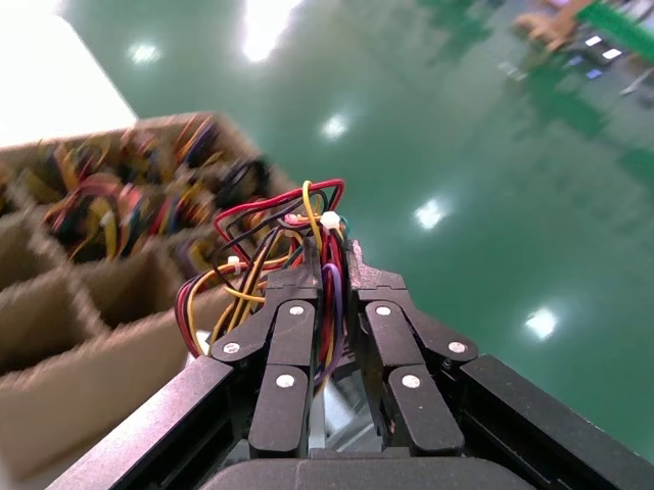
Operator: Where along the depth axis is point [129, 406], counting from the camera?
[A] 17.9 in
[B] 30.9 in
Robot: [A] 17.9 in
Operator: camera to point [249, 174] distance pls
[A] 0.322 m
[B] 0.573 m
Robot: [B] 0.573 m
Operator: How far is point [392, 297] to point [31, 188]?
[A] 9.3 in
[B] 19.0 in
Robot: [B] 19.0 in
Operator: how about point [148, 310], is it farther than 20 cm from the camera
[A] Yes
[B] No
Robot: [A] Yes
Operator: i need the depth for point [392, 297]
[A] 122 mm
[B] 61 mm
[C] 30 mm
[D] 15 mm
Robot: [A] 122 mm
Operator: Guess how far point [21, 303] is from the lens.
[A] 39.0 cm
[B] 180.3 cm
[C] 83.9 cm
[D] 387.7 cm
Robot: [A] 39.0 cm
